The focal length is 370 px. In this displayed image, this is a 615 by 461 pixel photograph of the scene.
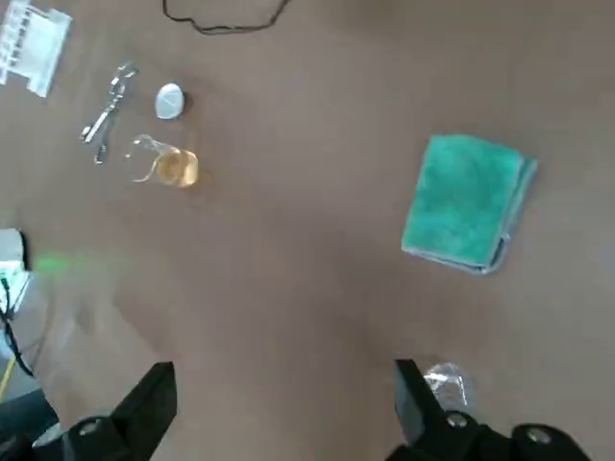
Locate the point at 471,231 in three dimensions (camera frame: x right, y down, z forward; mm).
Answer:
(187, 0, 427)

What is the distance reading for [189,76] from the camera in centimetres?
70.5

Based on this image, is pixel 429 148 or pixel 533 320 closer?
pixel 533 320

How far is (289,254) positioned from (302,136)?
181 millimetres

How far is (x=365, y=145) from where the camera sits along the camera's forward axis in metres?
0.514

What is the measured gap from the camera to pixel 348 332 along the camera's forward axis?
0.508 metres

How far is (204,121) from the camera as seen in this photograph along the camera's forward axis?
678 mm

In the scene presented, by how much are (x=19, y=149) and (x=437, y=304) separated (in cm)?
119.0

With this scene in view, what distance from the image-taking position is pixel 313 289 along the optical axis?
21.23 inches

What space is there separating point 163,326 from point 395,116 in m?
0.546

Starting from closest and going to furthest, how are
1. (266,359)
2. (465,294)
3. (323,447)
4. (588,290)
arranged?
1. (588,290)
2. (465,294)
3. (323,447)
4. (266,359)

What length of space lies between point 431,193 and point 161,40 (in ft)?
2.116

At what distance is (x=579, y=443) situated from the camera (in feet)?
1.224

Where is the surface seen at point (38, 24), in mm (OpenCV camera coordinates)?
(-672, -518, 923)

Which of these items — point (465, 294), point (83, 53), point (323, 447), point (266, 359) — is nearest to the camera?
point (465, 294)

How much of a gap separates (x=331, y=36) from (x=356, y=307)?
399 millimetres

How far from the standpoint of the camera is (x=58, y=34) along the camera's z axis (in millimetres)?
951

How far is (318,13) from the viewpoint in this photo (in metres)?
0.568

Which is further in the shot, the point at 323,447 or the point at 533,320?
the point at 323,447

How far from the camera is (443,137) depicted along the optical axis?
0.442m

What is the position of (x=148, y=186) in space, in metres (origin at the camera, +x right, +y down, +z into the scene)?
(-0.322, -0.091, 0.745)

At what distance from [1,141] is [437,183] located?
4.216 feet

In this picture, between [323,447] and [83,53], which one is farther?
[83,53]
